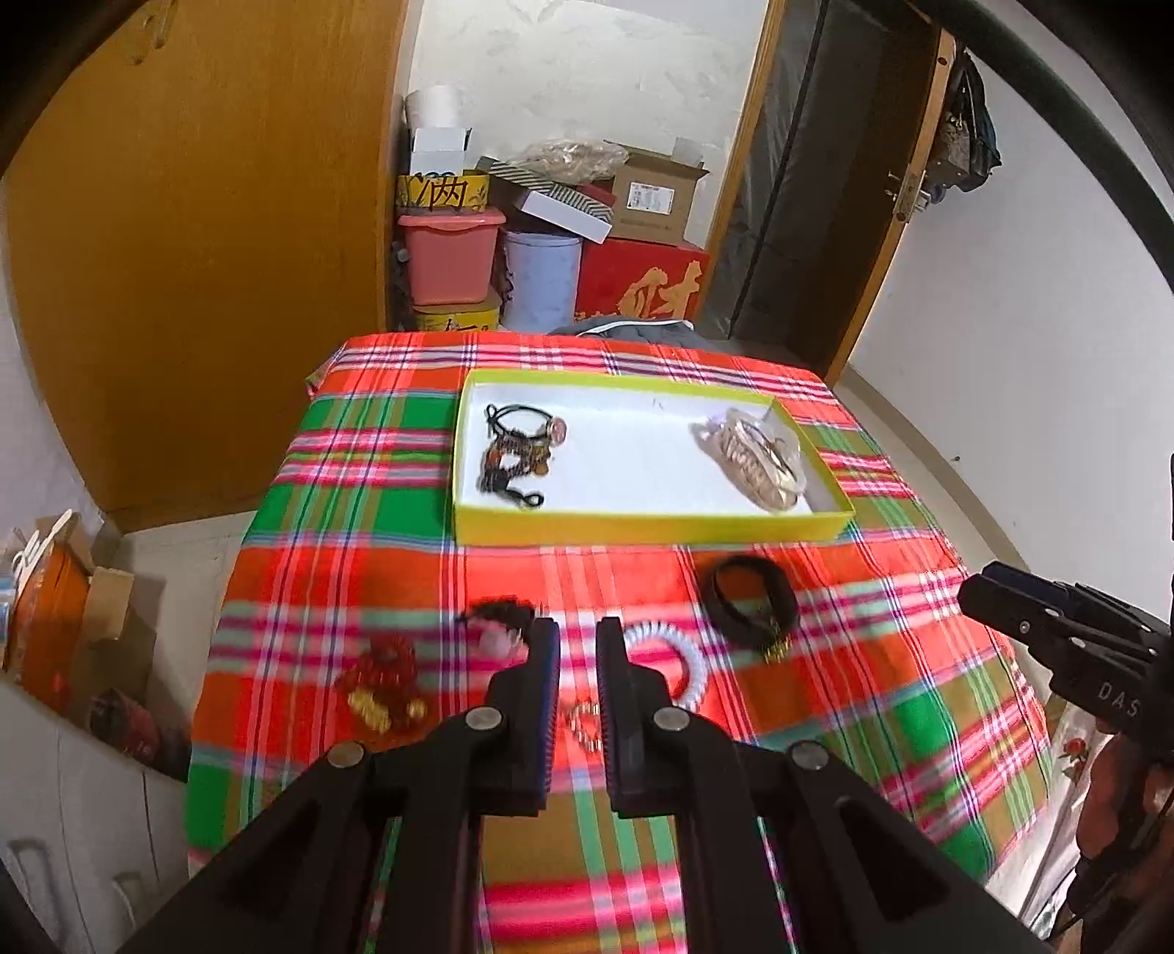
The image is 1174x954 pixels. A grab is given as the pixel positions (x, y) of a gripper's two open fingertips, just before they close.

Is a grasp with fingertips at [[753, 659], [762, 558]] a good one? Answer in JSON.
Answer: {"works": true}

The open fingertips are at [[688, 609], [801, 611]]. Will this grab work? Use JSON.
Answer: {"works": true}

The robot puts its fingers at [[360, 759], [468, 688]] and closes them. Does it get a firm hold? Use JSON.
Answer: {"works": false, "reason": "slips"}

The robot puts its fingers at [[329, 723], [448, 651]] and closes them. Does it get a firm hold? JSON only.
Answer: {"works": true}

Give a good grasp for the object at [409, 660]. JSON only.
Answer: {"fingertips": [[333, 714], [439, 650]]}

